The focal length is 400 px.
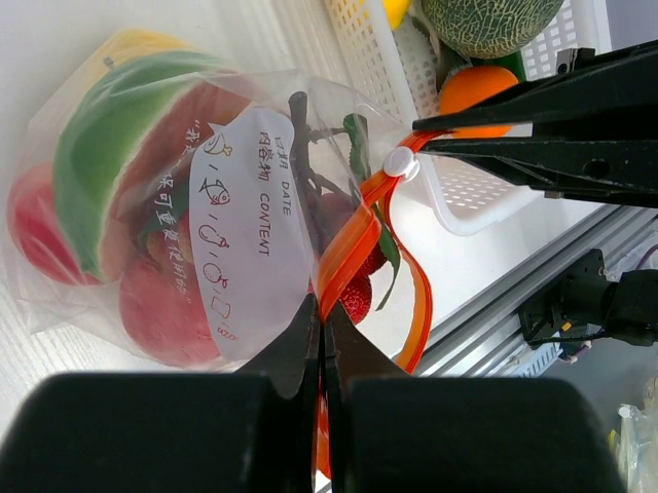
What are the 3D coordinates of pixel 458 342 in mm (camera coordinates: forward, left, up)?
(488, -156, -113)

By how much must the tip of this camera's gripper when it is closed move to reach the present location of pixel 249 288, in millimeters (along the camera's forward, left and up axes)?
(14, 31, 4)

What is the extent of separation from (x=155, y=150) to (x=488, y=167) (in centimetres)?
17.4

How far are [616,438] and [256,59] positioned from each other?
809 millimetres

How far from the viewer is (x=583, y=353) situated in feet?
2.045

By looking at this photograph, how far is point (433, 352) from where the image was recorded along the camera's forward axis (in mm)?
472

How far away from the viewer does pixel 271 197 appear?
15.1 cm

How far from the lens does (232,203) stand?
0.506 feet

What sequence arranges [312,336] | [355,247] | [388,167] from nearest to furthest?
[312,336] < [355,247] < [388,167]

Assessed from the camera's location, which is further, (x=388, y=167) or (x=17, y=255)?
(x=17, y=255)

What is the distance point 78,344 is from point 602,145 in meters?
0.341

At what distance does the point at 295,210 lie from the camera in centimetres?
15.0

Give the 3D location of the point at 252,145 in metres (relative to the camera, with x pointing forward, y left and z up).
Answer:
(0.153, 0.030, 0.040)

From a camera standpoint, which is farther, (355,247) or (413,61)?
(413,61)

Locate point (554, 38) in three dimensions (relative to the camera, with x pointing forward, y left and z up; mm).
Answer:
(410, -232, 220)

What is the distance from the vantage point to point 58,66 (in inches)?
10.68

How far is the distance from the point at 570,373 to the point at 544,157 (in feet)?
1.847

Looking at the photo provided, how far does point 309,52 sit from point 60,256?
26.3 centimetres

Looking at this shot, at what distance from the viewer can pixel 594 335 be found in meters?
0.549

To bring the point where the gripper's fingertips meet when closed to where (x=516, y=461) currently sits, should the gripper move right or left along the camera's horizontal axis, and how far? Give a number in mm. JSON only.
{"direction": "right", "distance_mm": 16}

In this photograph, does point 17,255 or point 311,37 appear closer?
point 17,255

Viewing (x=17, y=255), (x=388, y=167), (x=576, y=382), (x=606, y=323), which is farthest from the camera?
(x=576, y=382)

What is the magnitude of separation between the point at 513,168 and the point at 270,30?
24.0 centimetres

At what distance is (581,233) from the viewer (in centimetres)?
60.3

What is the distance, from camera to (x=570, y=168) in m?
0.174

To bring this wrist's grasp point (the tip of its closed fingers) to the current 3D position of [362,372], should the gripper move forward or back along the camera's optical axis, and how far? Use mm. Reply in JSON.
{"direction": "back", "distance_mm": 71}

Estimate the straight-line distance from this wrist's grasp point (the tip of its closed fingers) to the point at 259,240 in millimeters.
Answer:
35
